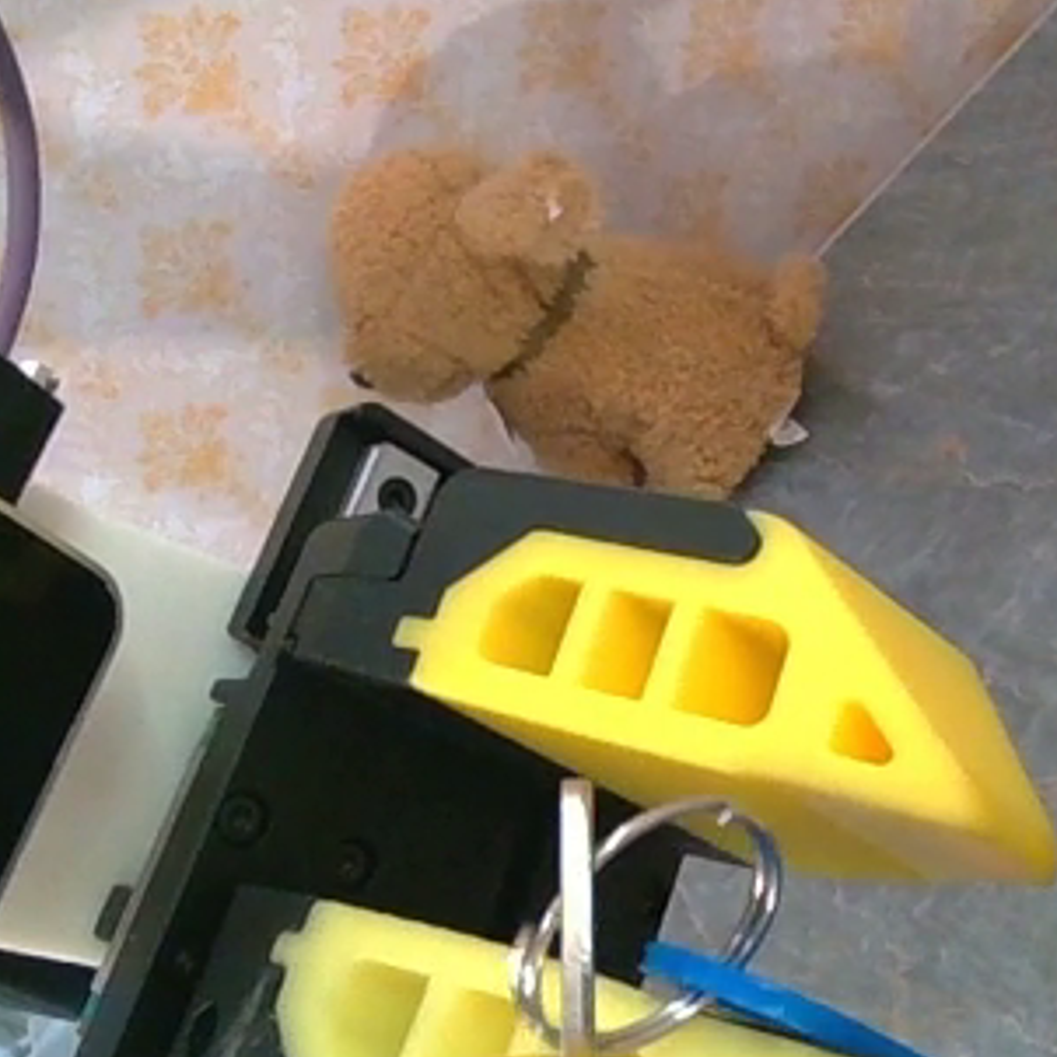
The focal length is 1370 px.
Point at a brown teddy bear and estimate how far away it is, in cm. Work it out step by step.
Location: (635, 362)
Edge pixels: (332, 222), (790, 408)
Apparent size = √((790 - 332)² + (408 - 222)²) = 494 px
True size ≈ 22.9 cm
Distance from the camera = focal length · true size / apparent size = 1370 · 22.9 / 494 = 63.5 cm
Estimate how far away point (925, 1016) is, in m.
0.477
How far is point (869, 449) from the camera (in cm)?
63.8
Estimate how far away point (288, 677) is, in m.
0.158
